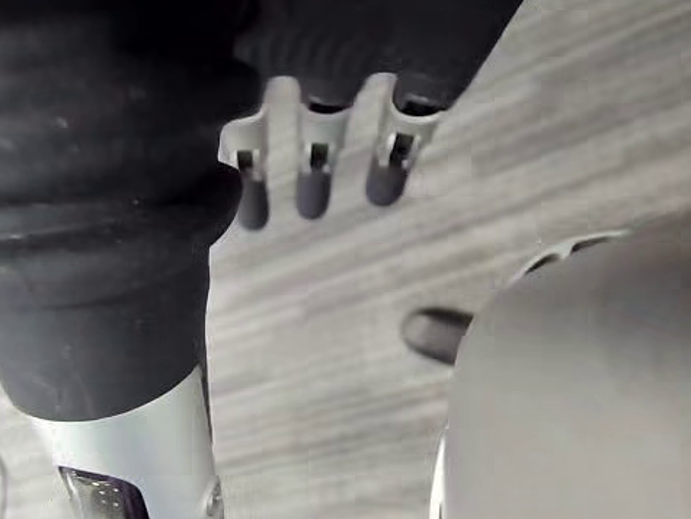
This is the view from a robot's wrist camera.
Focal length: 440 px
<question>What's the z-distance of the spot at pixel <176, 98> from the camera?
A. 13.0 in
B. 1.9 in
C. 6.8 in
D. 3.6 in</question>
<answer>B</answer>
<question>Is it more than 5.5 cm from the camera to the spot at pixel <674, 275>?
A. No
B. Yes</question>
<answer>B</answer>
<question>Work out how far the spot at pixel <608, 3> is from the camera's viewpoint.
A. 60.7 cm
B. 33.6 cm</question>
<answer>A</answer>
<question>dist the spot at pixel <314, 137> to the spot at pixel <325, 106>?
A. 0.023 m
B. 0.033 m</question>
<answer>A</answer>
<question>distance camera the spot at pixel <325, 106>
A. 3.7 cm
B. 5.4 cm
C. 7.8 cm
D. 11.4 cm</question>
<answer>D</answer>
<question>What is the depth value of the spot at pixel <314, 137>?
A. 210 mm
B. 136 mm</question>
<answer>B</answer>
